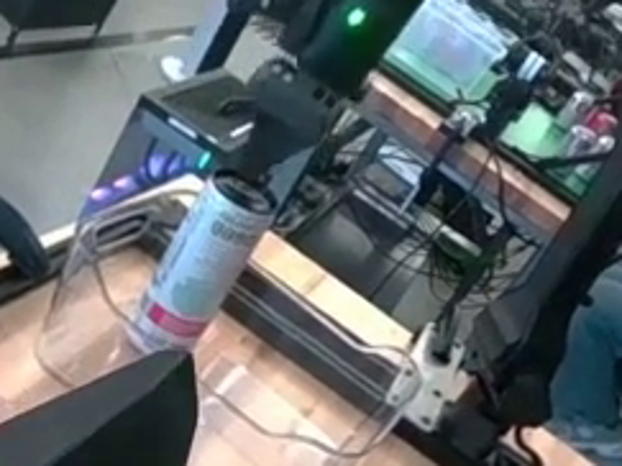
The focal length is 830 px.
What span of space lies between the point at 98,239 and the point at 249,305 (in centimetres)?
14.5

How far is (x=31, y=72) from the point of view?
114.24 inches

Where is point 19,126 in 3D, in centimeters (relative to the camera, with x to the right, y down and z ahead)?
(-85.0, -31.3, 259.0)

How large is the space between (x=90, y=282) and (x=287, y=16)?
30.3 centimetres

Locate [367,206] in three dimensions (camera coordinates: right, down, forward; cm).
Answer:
(19.7, -9.0, 280.8)

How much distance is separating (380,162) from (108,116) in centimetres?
94.8

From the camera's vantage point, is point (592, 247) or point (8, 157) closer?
point (592, 247)

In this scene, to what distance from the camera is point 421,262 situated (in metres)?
2.814

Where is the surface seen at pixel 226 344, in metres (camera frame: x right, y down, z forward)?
(-0.072, 0.098, 0.744)

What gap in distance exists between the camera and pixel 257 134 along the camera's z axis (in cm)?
55.2

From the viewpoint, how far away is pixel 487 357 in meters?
0.731

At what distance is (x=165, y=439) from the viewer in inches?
3.88

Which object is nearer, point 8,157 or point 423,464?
point 423,464

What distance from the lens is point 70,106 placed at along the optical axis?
2854mm

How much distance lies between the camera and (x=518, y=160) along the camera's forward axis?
1787 mm

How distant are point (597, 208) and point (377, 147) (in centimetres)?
240.3

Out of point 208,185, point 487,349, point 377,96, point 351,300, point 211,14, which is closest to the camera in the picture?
point 208,185

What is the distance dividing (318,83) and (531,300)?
289 millimetres

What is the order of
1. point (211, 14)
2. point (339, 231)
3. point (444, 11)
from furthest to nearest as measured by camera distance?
point (211, 14)
point (339, 231)
point (444, 11)

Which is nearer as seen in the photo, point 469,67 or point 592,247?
point 592,247

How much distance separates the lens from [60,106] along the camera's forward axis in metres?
2.824

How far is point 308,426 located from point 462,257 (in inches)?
89.23

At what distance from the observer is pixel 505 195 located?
1687 mm
